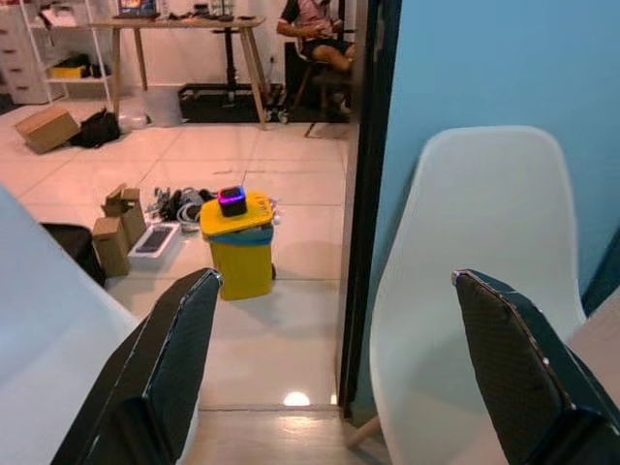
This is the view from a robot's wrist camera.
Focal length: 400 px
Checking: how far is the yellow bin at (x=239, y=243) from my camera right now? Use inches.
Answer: About 45.0 inches.
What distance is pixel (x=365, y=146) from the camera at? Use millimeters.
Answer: About 604 millimeters.
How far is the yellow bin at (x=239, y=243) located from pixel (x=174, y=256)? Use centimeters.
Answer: About 43.2 centimeters.
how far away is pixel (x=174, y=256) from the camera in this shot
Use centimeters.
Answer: About 145.4 centimeters.
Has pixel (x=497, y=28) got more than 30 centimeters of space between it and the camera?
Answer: Yes.
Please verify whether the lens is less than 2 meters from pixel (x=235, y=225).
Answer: Yes.
